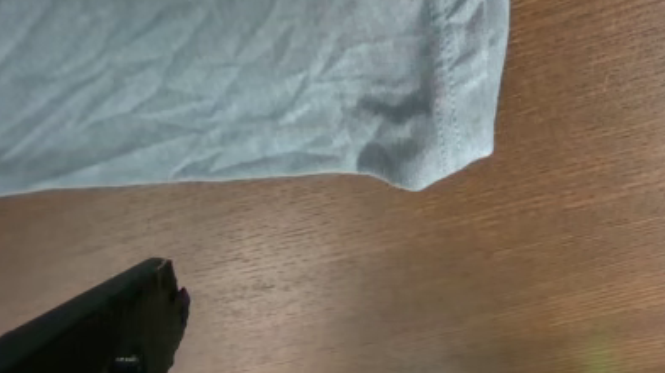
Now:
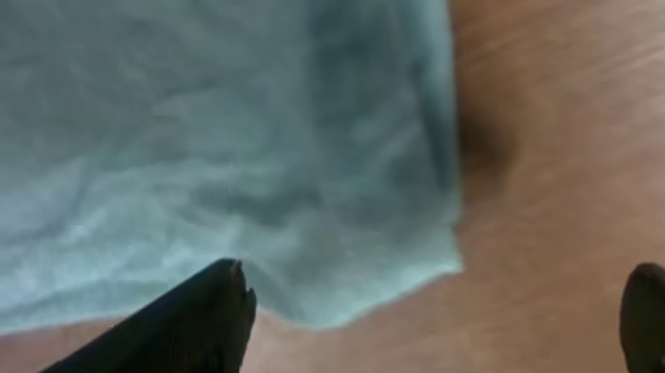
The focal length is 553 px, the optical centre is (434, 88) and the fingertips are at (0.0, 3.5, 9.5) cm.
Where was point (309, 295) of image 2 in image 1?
[409, 167]
